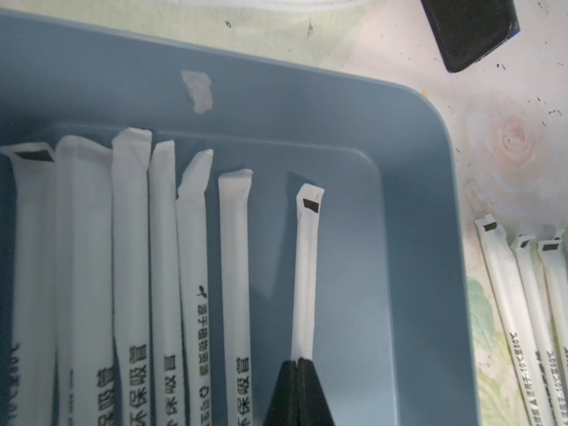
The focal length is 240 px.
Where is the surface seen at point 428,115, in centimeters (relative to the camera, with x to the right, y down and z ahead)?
(6.2, -3.9, 10.1)

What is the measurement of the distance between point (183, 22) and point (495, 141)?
21.1cm

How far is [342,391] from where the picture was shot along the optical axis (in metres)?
0.114

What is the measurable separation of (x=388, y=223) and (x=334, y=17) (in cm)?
11.8

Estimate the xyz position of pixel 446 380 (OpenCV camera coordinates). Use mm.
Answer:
(71, 68, 97)

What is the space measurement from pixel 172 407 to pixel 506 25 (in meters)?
0.247

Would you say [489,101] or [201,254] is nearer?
[201,254]

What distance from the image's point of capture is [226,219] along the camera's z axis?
110 mm

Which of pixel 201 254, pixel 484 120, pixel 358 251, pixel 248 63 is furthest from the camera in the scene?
pixel 484 120

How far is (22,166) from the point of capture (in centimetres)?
9.3

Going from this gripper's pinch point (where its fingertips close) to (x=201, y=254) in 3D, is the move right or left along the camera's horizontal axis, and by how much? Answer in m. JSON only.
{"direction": "left", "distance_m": 0.041}

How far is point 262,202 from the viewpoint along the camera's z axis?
0.117 m

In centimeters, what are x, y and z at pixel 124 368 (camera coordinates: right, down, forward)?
(-6.2, 5.7, 9.3)

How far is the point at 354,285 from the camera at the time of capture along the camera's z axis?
0.407 feet

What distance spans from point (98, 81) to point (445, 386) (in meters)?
0.176

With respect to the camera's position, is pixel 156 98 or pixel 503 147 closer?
pixel 156 98

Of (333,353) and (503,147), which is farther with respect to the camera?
(503,147)

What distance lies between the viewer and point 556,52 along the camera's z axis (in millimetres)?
201

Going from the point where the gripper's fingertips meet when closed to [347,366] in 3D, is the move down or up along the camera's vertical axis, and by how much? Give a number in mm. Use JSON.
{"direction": "down", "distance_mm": 18}

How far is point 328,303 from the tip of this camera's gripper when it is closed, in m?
0.035

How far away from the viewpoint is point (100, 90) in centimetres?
9.2

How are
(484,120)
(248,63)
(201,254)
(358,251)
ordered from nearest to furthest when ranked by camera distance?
(248,63) < (201,254) < (358,251) < (484,120)

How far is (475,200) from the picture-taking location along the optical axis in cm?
15.6

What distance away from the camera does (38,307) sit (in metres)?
0.088

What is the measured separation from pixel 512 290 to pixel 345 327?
128 mm

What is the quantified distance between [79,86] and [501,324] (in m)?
0.249

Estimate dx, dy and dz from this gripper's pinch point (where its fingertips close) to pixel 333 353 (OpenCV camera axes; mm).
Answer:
(20, 10, 24)
